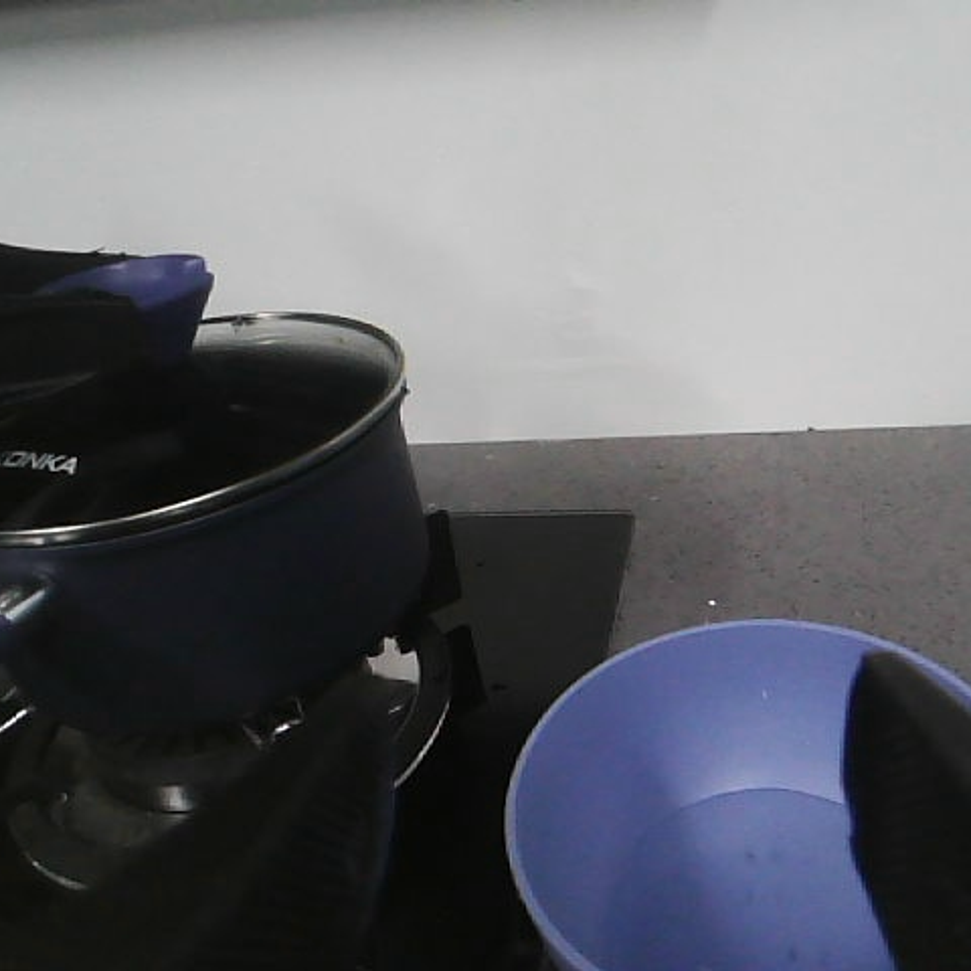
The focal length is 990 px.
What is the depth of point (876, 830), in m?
0.10
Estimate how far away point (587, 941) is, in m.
0.29
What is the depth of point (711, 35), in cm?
52.7
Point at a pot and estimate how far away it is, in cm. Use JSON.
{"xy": [199, 531], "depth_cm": 30.3}
